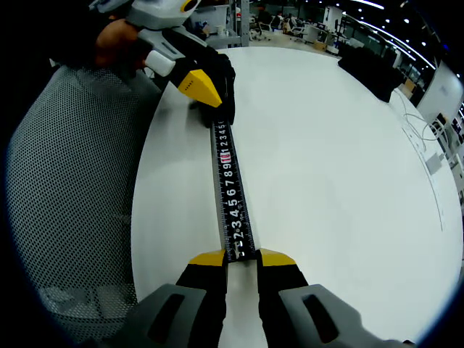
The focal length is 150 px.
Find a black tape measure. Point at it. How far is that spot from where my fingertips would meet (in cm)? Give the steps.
Where the fingertips would meet: at (242, 248), depth: about 12.5 cm
Black tape measure: at (234, 219), depth: about 12.7 cm
Forward = object depth - fingertip depth = 12.7 - 12.5 = 0.2 cm
Right of the fingertips: about -0.7 cm
Down from the fingertips: about -2.7 cm
Distance = sqrt(forward^2 + right^2 + down^2) = sqrt(0.2^2 + (-0.7)^2 + (-2.7)^2) = 2.8 cm
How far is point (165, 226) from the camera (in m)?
0.138
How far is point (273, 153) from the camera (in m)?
0.172
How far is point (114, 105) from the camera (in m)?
0.160
